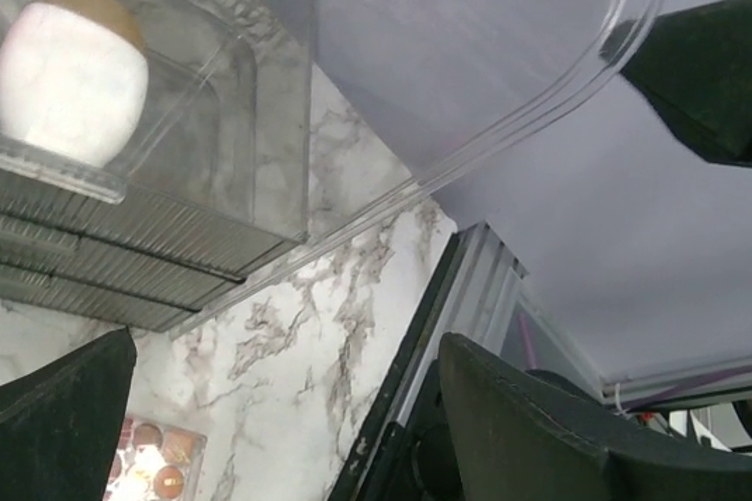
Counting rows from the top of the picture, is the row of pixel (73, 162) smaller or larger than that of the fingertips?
The row number is smaller for pixel (73, 162).
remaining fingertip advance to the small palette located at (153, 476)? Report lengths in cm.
Roughly 3.7 centimetres ahead of the tips.
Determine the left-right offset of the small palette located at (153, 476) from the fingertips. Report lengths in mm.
My estimate is 86 millimetres left.
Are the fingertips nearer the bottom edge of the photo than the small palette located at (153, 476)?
No.
